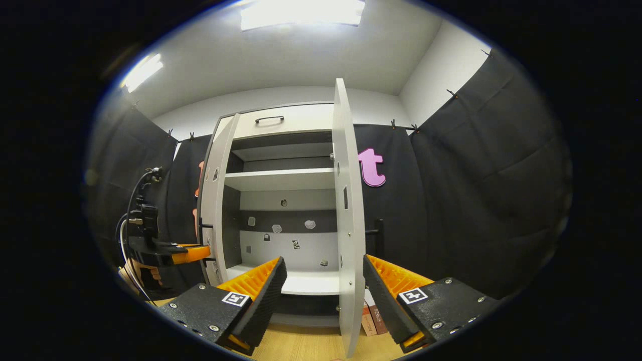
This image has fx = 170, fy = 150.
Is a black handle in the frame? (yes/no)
Yes
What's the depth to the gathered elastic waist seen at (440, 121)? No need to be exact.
This photo doesn't show any gathered elastic waist.
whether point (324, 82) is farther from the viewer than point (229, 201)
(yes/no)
Yes
